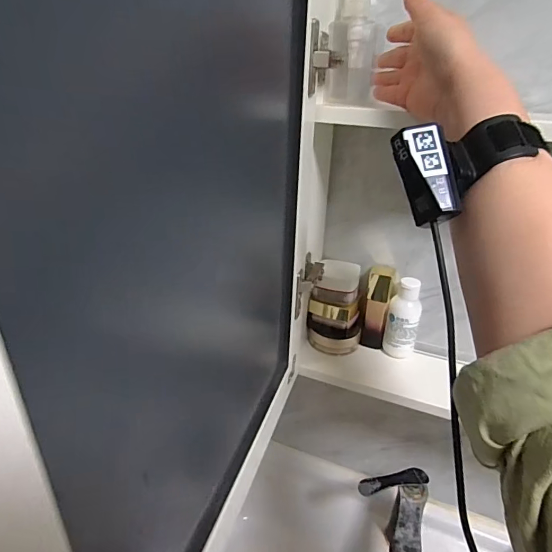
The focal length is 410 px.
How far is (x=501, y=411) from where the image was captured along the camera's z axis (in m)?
0.22

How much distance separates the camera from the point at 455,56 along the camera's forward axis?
0.32 metres

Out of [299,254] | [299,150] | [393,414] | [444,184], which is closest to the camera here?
[444,184]

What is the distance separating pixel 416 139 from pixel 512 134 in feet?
0.20

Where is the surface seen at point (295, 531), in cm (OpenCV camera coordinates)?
(3.6, 47.4, 76.3)

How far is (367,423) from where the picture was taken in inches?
28.82

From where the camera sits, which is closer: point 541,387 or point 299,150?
point 541,387

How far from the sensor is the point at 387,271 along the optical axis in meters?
0.57

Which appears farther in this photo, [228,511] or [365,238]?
[365,238]

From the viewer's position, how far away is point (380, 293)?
0.63 meters

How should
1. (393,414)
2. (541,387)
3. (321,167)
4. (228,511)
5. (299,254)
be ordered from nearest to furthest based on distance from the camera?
(541,387) → (228,511) → (299,254) → (321,167) → (393,414)

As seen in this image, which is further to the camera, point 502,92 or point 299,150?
point 299,150

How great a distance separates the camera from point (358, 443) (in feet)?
2.47

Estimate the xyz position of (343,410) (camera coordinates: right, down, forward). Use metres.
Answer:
(0.123, 0.247, 0.753)

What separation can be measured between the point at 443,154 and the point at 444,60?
9.5 cm

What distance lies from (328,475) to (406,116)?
2.164ft

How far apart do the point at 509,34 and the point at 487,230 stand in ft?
0.99

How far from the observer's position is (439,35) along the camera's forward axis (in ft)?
1.07

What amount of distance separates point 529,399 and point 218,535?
0.857 feet

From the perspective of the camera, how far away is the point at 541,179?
0.855ft

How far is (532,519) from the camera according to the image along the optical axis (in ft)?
0.66

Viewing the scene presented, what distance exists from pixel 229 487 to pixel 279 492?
0.48 meters

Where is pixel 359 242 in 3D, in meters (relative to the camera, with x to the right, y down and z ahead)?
(0.120, -0.047, 0.589)
